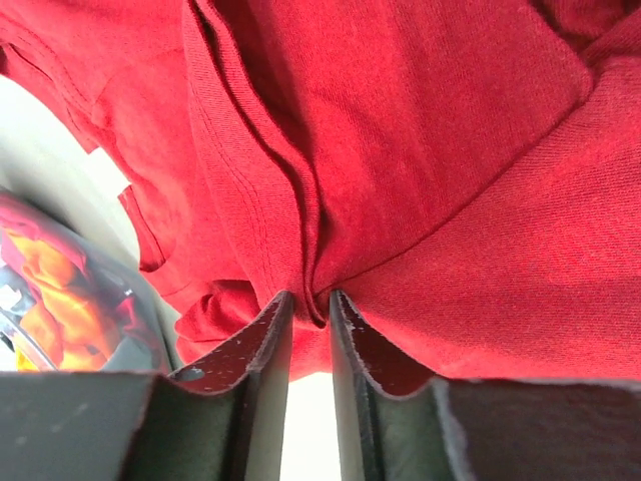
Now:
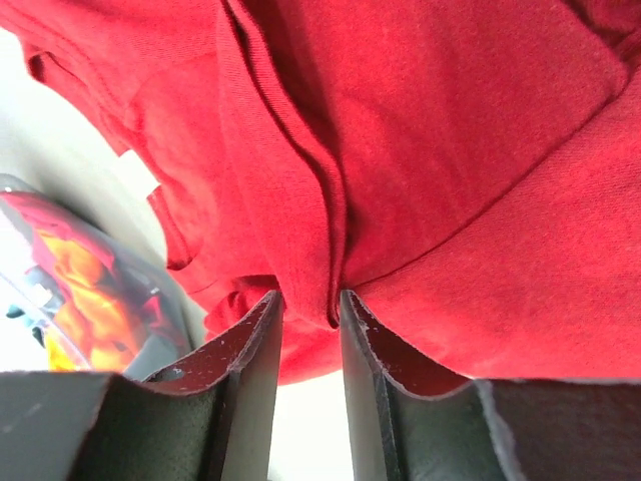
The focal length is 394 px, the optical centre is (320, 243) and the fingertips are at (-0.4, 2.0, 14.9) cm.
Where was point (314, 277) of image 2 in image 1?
[289, 281]
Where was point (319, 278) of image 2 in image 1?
[294, 282]
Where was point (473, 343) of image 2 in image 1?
[437, 349]
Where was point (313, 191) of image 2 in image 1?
[286, 195]
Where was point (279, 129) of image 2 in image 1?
[250, 131]
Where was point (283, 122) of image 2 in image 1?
[254, 124]
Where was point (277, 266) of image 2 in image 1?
[251, 270]
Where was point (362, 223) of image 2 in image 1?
[332, 228]
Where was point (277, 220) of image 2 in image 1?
[250, 224]
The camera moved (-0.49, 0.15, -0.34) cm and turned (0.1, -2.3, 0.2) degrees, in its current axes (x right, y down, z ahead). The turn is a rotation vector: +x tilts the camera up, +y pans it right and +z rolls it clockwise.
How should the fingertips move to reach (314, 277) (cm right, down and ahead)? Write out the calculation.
In image 1: (289, 281)
Lens distortion: small
Corrected for the turn = (289, 281) rotated by (-0.1, 2.3, -0.2) degrees = (305, 282)
Disparity in x = 305 - 314 = -9 px, too small to triangulate
Estimated depth ≈ 14.9 cm
Right of the camera = (x - centre x) * depth / focal length = (314 - 320) * 14.9 / 394 = -0.2 cm
Down from the camera = (y - centre y) * depth / focal length = (277 - 243) * 14.9 / 394 = 1.3 cm
Offset = (right, down, depth) - fingertips = (-0.2, 1.3, 14.9) - (-0.4, 2.0, 14.9) = (0.2, -0.7, 0.0) cm
Between the fingers? maybe
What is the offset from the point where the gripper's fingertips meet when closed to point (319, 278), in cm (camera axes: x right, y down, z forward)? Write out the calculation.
In image 1: (294, 282)
Lens distortion: small
Corrected for the turn = (294, 282) rotated by (-0.1, 2.3, -0.2) degrees = (310, 283)
Disparity in x = 310 - 319 = -9 px, too small to triangulate
Estimated depth ≈ 14.8 cm
Right of the camera = (x - centre x) * depth / focal length = (319 - 320) * 14.8 / 394 = 0.0 cm
Down from the camera = (y - centre y) * depth / focal length = (278 - 243) * 14.8 / 394 = 1.3 cm
Offset = (right, down, depth) - fingertips = (0.0, 1.3, 14.8) - (-0.4, 2.0, 14.9) = (0.4, -0.7, -0.1) cm
Between the fingers? yes
